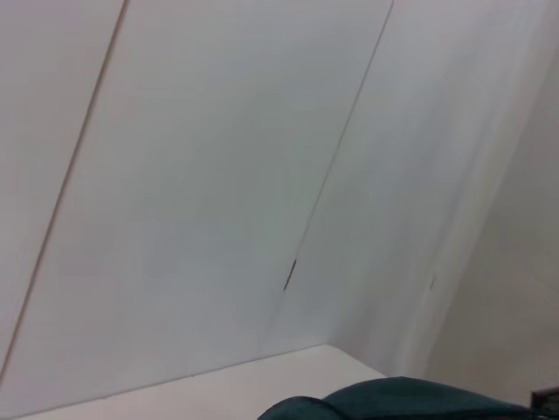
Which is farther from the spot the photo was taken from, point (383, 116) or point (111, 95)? Point (383, 116)
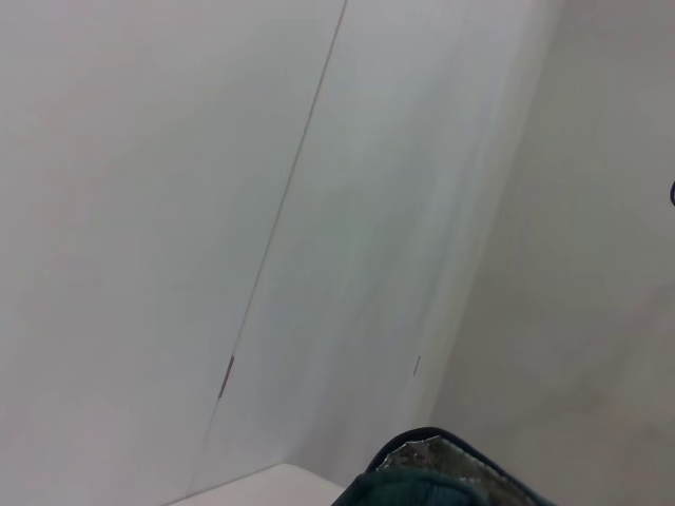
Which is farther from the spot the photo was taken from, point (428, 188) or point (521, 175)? Point (521, 175)
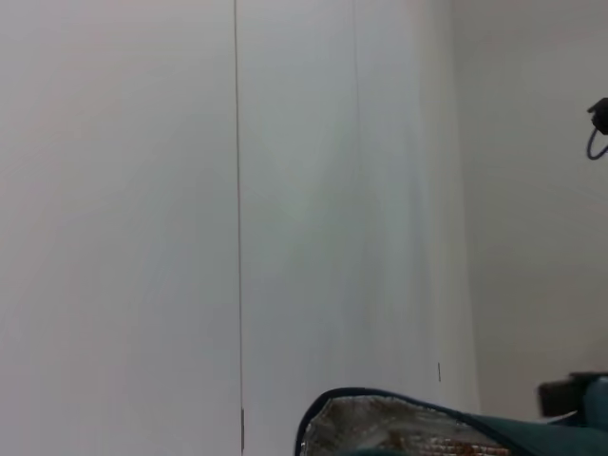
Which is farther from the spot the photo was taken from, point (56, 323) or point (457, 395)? Point (457, 395)
